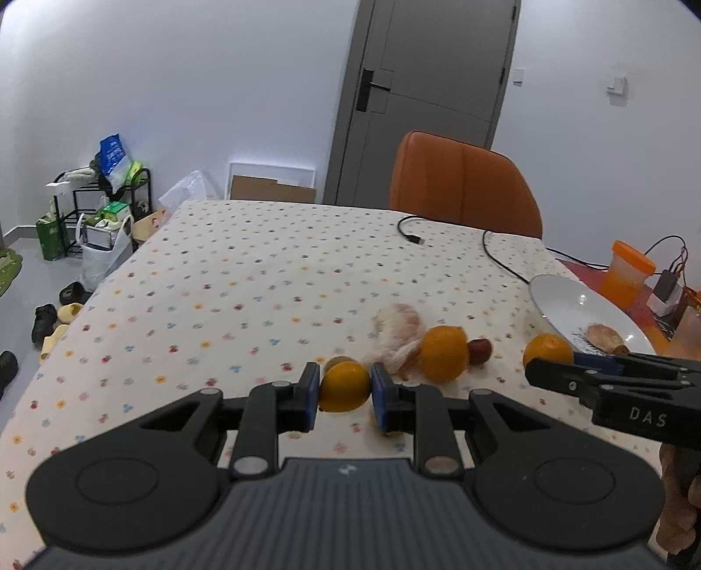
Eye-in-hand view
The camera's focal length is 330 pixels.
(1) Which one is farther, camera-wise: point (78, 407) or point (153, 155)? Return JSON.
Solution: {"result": "point (153, 155)"}
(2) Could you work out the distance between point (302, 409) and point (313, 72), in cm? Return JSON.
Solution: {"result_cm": 170.4}
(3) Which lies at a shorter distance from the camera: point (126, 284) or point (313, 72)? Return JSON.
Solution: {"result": "point (126, 284)"}
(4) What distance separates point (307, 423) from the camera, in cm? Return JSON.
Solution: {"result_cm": 9.8}
